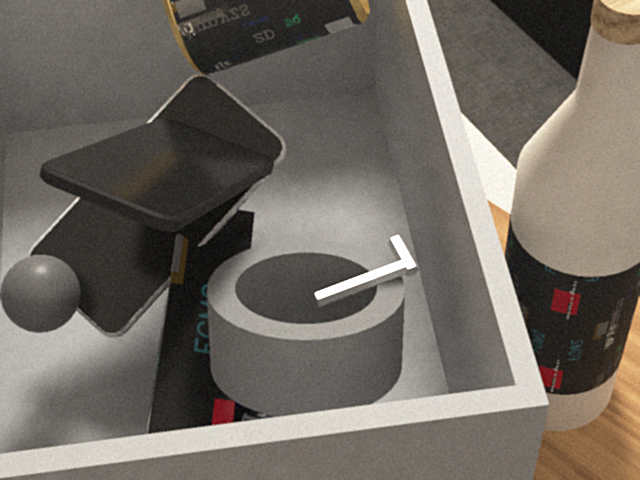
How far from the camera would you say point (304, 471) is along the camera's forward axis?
22.50 inches

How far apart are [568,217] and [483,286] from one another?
53mm

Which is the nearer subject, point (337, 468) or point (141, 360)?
point (337, 468)

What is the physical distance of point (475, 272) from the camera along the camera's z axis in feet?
2.054

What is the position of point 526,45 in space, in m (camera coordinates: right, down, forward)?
(0.385, -0.363, 2.310)

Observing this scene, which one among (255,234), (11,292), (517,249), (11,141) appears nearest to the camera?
(517,249)

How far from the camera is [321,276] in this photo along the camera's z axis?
2.300 feet

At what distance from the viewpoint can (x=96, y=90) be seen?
0.892 m

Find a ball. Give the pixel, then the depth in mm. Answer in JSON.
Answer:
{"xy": [40, 293], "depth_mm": 690}

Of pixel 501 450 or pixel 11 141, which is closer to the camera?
pixel 501 450

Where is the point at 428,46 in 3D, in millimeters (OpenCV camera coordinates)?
(62, -111, 712)

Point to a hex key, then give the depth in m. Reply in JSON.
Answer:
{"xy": [373, 276], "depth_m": 0.659}

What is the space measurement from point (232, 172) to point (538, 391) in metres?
0.219

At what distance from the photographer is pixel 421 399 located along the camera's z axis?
56.0 cm

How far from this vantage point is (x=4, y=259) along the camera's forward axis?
83.5 cm

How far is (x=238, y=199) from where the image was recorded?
741mm

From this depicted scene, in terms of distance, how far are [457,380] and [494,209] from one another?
174 millimetres

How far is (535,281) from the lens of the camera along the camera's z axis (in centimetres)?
64.7

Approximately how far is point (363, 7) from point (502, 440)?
0.282m
